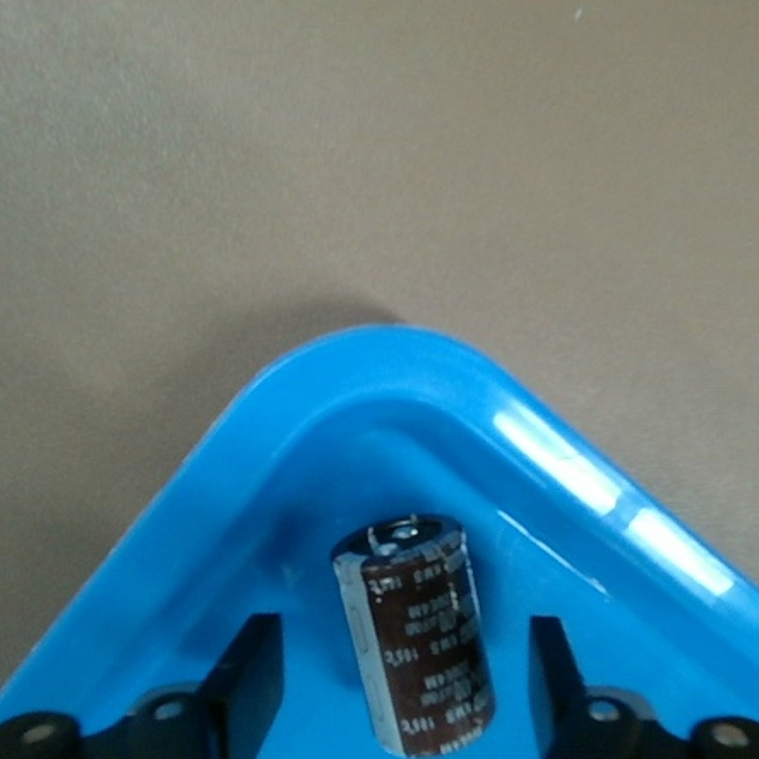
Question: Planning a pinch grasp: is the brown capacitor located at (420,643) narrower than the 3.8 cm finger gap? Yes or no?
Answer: Yes

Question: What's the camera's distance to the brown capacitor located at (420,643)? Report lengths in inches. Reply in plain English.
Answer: In this image, the depth of the brown capacitor located at (420,643) is roughly 5.2 in.

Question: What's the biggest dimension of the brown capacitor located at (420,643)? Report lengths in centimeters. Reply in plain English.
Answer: The actual length of the brown capacitor located at (420,643) is close to 4.9 cm.

